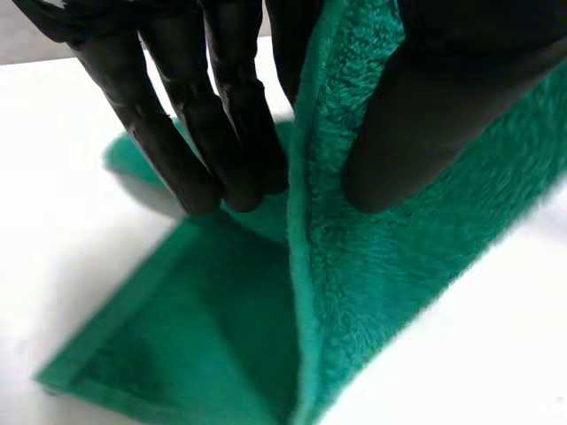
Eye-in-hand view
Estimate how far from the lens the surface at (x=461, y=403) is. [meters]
0.22
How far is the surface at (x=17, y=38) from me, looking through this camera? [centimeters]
49
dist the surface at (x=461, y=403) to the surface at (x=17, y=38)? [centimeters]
68
